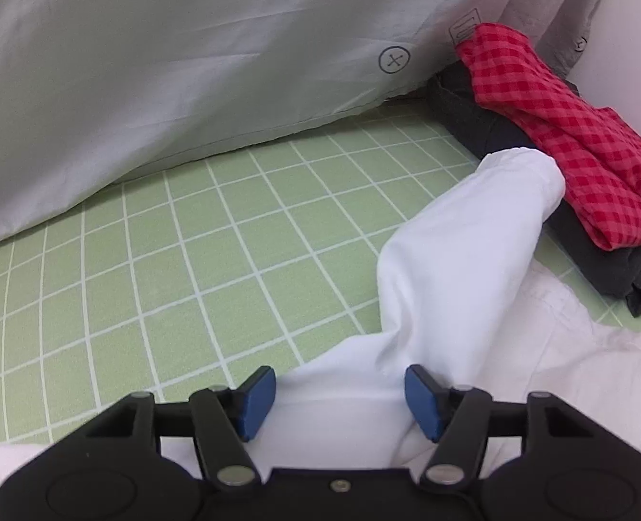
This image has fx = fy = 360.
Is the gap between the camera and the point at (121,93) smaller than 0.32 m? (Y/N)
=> Y
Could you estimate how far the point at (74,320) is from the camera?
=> around 0.188 m
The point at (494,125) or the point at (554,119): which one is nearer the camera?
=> the point at (554,119)
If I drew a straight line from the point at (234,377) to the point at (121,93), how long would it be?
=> around 0.210 m
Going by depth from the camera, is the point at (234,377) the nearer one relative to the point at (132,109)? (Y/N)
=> Y
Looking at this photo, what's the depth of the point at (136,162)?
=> around 0.249 m
